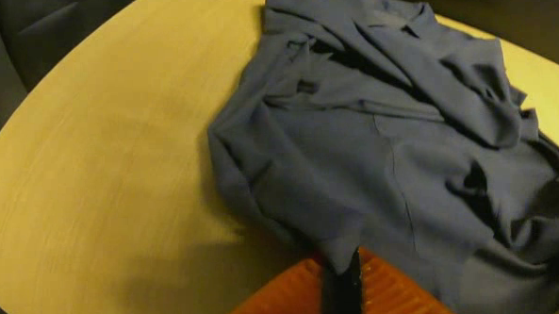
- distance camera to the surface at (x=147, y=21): 39.7 cm.
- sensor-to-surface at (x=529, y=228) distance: 20.7 cm.
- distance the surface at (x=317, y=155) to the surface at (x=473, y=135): 18.5 cm.
